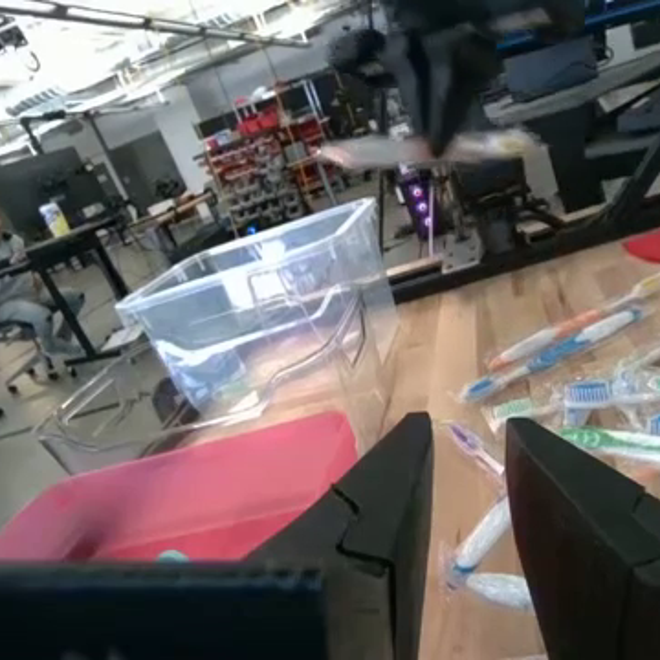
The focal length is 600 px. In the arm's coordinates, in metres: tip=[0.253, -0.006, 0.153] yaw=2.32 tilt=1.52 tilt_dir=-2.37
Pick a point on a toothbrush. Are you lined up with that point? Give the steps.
Toothbrush: pixel (464, 147)
Going straight down, the gripper lands: below the picture
Error right in the picture ~ 0.028 m
Error up in the picture ~ 0.330 m
Picture right, in the arm's axes = (cos(yaw), sin(yaw)) = (cos(2.32), sin(2.32)) = (-0.681, 0.732)
Picture up, in the arm's axes = (-sin(yaw), cos(yaw)) = (-0.732, -0.681)
Move = error right * picture right + error up * picture up = 0.028 * (-0.681, 0.732) + 0.330 * (-0.732, -0.681) = (-0.261, -0.204) m
Goal = tip + move = (0.253, -0.006) + (-0.261, -0.204) = (-0.008, -0.210) m
Distance to move = sqrt((-0.261)**2 + (-0.204)**2) = 0.331 m
Lined up (within 0.02 m)? 0.331 >= 0.02, so no
